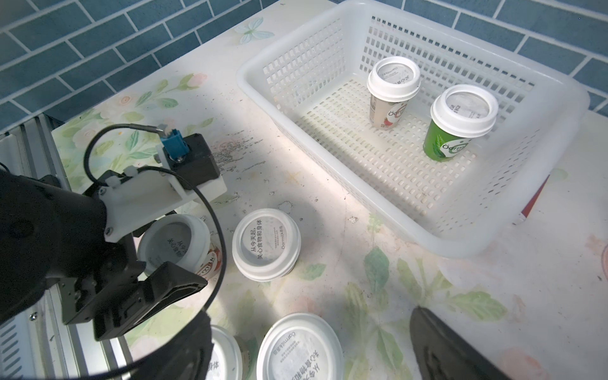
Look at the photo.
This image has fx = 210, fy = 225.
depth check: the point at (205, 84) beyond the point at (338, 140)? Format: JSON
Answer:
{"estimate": true}
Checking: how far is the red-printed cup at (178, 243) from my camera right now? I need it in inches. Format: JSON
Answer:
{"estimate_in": 9.2}
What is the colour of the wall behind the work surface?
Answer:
Blue, with pale lines
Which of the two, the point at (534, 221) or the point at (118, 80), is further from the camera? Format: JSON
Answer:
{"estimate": "point at (118, 80)"}
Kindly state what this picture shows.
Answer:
The picture shows a robotic gripper near several small lidded cups on a floral surface, beside a white plastic basket containing two similar cups.
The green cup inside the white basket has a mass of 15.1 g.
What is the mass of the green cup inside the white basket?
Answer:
15.1 g
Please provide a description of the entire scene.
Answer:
A black robotic gripper with an attached cable is positioned over a floral-patterned surface on which several small cups with white lids stand. A white perforated plastic basket holds two more lidded cups. A wall with a blue brick or tile pattern is visible in the background.
